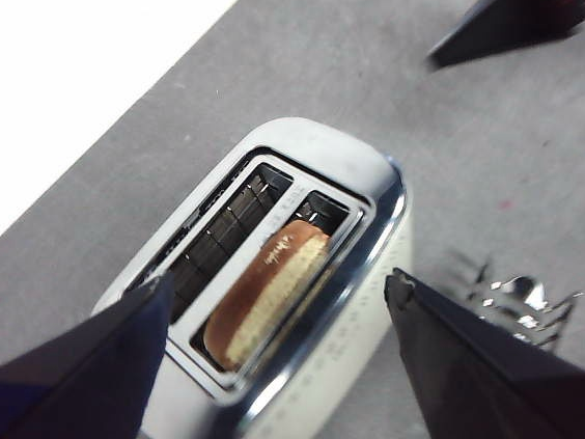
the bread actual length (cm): 10.9
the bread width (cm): 4.0
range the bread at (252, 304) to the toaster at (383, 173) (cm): 13.5
